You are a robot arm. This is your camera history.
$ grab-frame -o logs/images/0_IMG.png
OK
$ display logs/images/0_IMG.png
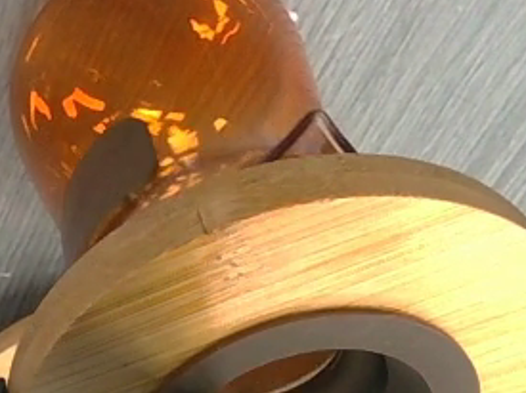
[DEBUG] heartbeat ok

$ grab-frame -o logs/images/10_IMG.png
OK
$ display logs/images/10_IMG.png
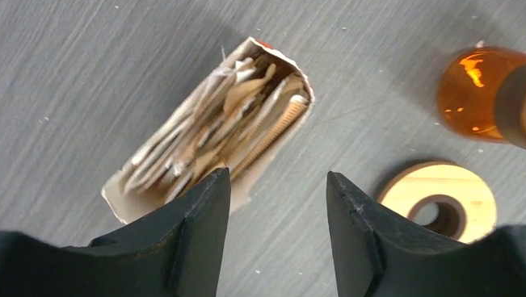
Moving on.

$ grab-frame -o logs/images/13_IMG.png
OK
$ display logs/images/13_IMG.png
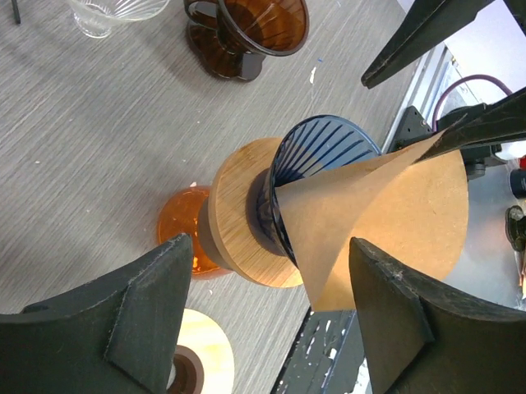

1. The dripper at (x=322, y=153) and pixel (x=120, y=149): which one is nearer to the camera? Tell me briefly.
The dripper at (x=322, y=153), it seems.
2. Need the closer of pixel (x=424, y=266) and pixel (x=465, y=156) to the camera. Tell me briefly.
Closer: pixel (x=424, y=266)
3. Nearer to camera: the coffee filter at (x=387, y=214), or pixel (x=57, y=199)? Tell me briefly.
The coffee filter at (x=387, y=214) is closest.
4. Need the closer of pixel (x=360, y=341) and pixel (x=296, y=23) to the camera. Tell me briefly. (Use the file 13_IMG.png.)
Pixel (x=296, y=23) is closest.
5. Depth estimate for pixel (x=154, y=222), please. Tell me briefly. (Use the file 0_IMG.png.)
Roughly 11.9 cm from the viewpoint.
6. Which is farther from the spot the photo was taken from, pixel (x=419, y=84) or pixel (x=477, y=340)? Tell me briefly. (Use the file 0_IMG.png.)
Pixel (x=419, y=84) is farther.
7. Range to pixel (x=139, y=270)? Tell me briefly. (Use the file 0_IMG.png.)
Close to 11.4 cm.
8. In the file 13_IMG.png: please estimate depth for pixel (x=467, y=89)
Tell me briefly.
Approximately 71.3 cm.
